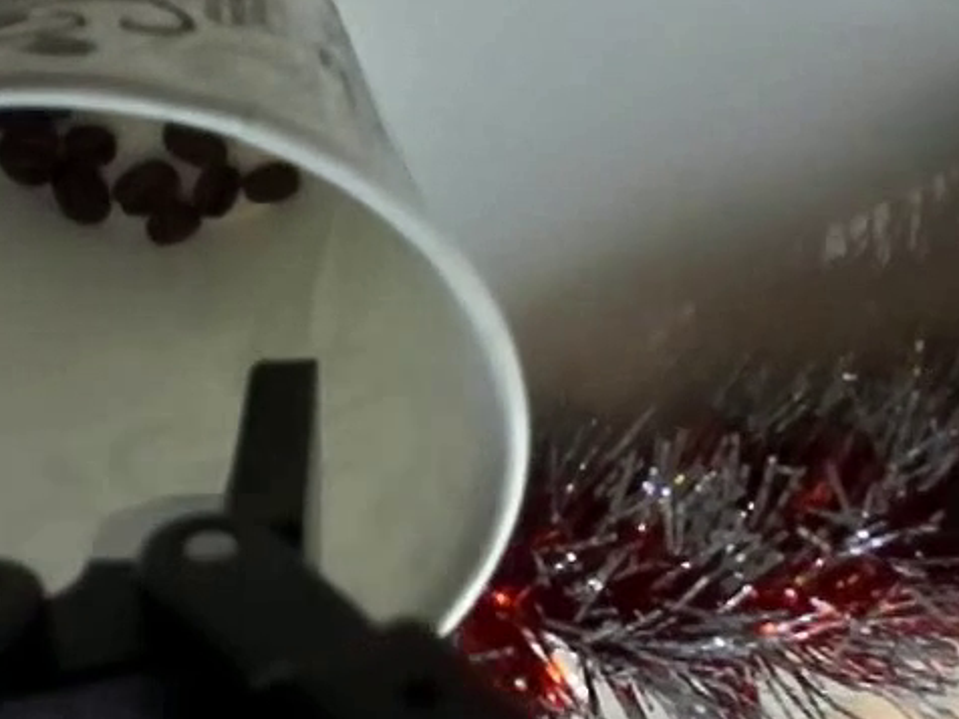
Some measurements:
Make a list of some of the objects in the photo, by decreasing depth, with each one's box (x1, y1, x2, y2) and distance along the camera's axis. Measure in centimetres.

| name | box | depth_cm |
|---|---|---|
| brown coffee bean | [113, 157, 181, 215] | 24.6 |
| brown coffee bean | [52, 161, 111, 226] | 24.3 |

